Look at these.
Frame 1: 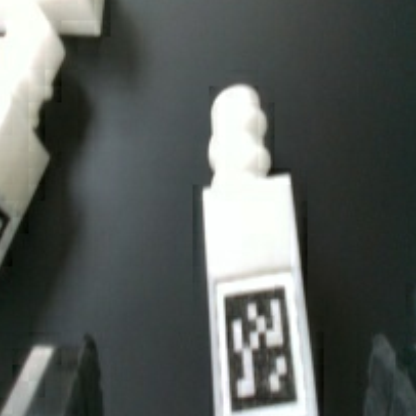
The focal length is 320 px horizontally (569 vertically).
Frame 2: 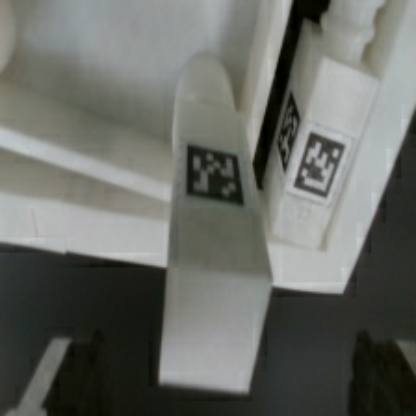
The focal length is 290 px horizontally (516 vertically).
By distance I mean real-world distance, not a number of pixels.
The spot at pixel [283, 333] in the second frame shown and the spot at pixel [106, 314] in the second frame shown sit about 14.4cm from each other.
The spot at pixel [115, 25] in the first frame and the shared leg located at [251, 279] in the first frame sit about 10.5cm from each other.
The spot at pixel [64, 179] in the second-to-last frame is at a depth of 14.7cm.
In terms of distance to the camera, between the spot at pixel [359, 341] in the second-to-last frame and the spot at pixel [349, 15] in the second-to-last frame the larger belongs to the spot at pixel [349, 15] in the second-to-last frame.
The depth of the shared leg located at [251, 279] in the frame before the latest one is 10.5cm.
